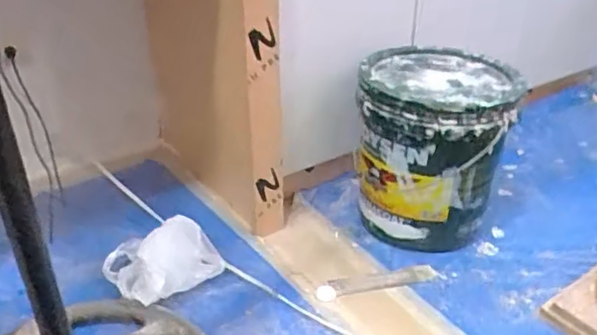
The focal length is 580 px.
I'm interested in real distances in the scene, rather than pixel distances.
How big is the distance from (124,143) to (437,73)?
0.779 m

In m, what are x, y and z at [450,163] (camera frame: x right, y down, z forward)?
(0.274, -0.007, 1.043)

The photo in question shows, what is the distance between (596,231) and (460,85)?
477 millimetres

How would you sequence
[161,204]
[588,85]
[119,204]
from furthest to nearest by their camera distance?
[588,85] > [161,204] > [119,204]

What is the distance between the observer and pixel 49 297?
723mm

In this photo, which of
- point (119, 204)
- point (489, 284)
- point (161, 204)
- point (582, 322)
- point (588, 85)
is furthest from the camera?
point (588, 85)

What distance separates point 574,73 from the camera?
75.37 inches

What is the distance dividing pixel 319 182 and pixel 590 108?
991 millimetres

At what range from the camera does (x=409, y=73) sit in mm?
1147

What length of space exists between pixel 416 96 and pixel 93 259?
0.709 meters

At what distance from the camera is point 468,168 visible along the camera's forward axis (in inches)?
41.49

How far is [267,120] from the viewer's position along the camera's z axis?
118.6 centimetres

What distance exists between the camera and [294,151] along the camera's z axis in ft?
4.221

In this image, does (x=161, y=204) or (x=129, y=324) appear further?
(x=161, y=204)

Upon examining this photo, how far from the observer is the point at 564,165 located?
59.15 inches

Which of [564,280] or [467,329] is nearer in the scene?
[467,329]

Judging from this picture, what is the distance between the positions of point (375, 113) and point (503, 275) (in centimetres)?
39.7

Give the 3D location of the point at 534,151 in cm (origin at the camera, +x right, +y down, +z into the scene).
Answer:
(63.5, -4.3, 155.8)

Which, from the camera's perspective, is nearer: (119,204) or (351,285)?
(351,285)

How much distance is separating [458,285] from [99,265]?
0.706 meters

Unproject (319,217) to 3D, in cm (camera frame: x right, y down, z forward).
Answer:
(4.9, 11.7, 135.4)

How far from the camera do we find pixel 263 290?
1.075 m

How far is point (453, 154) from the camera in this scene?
1.032 metres
